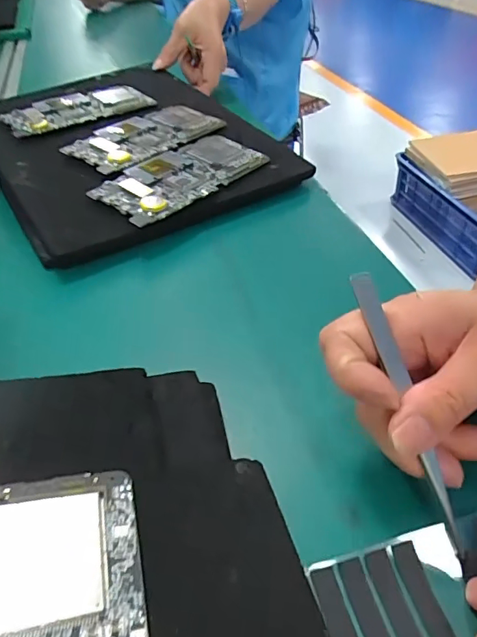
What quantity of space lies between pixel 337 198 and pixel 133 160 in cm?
156.1

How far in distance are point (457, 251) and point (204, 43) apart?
3.698 feet

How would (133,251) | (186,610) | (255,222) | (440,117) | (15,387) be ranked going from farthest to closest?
1. (440,117)
2. (255,222)
3. (133,251)
4. (15,387)
5. (186,610)

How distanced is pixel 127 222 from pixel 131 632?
281 mm

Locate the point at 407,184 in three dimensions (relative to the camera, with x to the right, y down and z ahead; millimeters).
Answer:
(569, -449, 1587)

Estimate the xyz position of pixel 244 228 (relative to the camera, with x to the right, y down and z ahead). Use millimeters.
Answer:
(5, -75, 396)

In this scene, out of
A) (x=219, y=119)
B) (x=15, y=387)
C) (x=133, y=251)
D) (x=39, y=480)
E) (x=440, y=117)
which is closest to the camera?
(x=39, y=480)

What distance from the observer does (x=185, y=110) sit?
1.652 feet

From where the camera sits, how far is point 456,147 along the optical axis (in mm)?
1577

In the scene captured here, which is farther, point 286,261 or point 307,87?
point 307,87

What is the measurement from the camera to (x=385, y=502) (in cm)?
22.5

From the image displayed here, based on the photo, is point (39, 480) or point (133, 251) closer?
point (39, 480)

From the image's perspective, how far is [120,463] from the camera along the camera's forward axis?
0.630 feet

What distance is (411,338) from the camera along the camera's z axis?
211 mm

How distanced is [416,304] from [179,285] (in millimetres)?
203

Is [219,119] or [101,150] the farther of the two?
[219,119]

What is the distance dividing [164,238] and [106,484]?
22.7cm

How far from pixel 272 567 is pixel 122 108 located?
1.543 feet

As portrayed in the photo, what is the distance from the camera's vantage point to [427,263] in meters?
1.52

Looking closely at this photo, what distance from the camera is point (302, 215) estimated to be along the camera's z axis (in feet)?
1.36

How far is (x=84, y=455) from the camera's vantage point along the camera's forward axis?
0.19 m

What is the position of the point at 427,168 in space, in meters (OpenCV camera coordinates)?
(0.649, -0.516, 1.615)

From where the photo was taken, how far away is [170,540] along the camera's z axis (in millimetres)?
172
